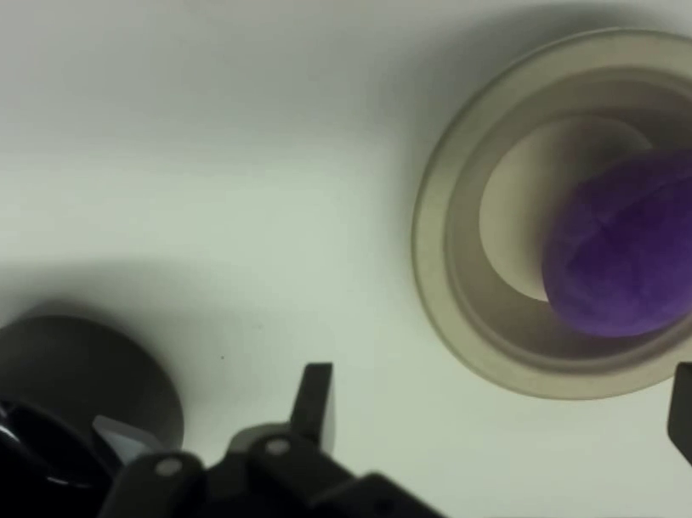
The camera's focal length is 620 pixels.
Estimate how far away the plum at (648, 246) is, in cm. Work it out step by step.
Actual span ≈ 6.2 cm
Edge pixels: (605, 169), (686, 314)
Span in the image = √((686 - 605)² + (314 - 169)²) = 166 px
Depth = focal length · actual span / span in the image = 620 · 6.2 / 166 = 23.2 cm
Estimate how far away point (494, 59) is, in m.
0.26
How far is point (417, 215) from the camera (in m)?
0.25
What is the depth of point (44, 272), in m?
0.30
